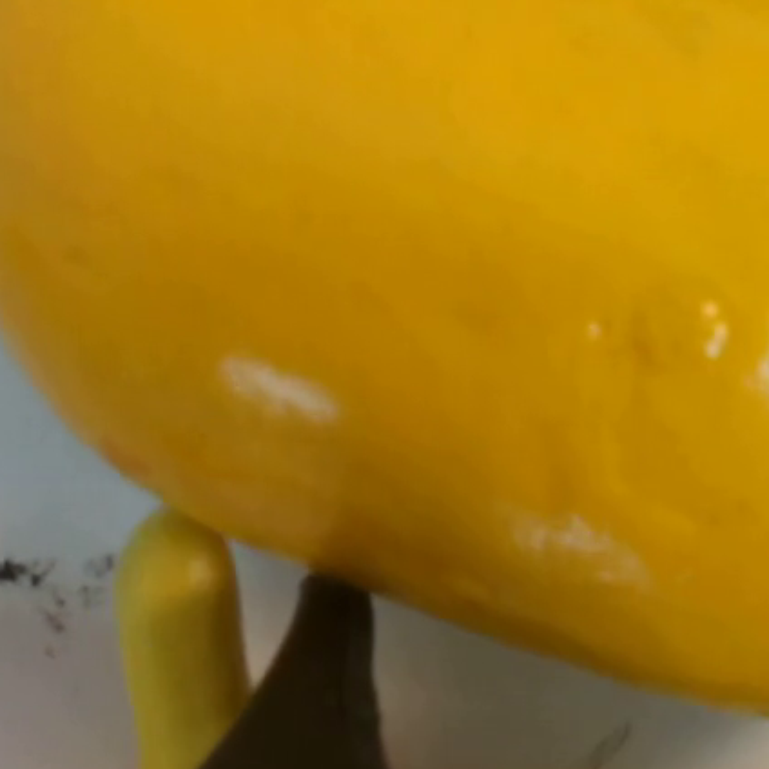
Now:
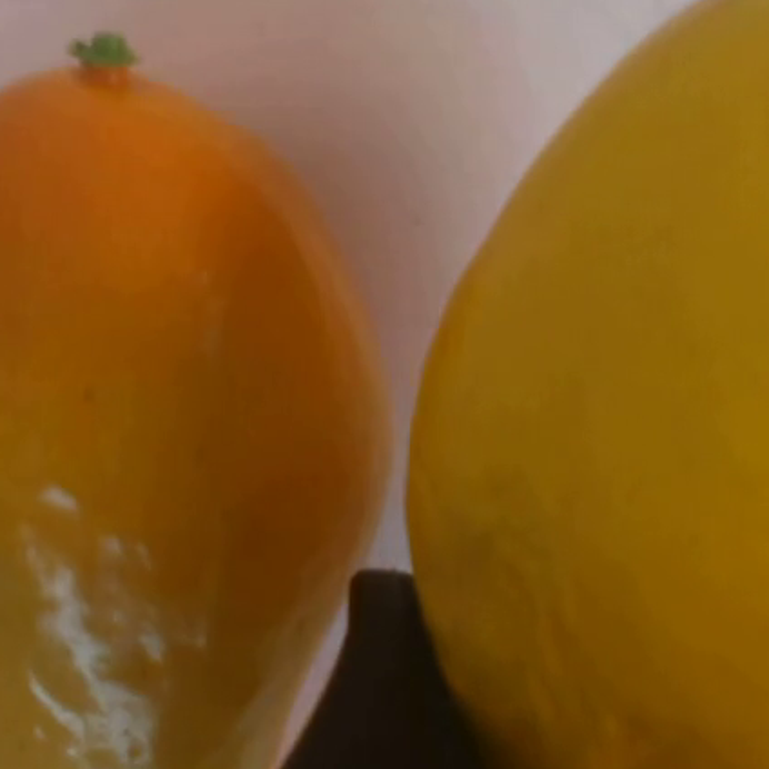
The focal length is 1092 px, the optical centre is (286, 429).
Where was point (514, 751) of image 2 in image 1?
on the gripper
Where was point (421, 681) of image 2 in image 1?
on the gripper
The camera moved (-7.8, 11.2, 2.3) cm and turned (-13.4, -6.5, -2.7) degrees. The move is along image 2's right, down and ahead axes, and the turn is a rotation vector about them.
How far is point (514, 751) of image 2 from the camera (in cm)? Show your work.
Same point in image 1: it moves with the camera, so can't triangulate
Estimated depth: about 7.3 cm
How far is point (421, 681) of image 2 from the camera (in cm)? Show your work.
Same point in image 1: it moves with the camera, so can't triangulate
Estimated depth: about 8.5 cm
